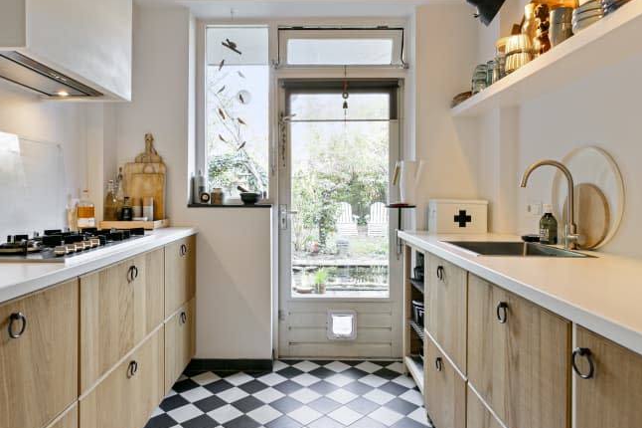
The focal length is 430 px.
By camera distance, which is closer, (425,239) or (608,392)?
(608,392)

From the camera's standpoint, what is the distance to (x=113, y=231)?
2044 mm

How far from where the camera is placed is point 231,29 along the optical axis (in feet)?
10.3

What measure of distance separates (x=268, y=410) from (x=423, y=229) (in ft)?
4.87

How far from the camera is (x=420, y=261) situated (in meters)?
2.73

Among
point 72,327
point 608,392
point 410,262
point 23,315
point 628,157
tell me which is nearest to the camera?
point 608,392

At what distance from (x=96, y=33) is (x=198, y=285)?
1.68 meters

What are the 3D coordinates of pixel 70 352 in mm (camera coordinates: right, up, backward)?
(-774, -427, -1288)

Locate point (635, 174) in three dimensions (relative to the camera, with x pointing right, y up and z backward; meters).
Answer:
(1.16, 0.15, -1.64)

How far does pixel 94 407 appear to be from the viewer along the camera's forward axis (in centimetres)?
146

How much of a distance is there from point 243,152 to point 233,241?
67cm

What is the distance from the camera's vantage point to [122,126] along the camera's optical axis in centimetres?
288

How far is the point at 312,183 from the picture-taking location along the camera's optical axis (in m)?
3.13

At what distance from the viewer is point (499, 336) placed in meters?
1.31

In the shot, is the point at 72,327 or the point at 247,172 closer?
the point at 72,327

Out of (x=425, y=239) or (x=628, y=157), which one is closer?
(x=628, y=157)

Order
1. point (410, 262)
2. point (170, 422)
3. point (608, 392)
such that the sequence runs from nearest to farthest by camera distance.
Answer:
point (608, 392) < point (170, 422) < point (410, 262)

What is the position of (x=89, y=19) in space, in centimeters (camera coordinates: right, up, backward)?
(-94, 79, -170)

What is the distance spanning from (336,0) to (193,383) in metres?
2.63

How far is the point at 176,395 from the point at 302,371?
2.70 feet

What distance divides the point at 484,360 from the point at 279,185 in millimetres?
1998

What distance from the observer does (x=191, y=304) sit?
9.16ft

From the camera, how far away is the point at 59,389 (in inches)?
48.3
